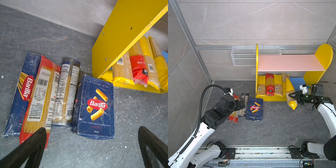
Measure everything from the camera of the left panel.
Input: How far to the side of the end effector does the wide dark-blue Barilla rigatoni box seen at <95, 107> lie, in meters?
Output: right by 0.011 meters
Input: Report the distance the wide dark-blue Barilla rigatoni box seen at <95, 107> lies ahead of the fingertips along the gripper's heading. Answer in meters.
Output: ~0.189 meters
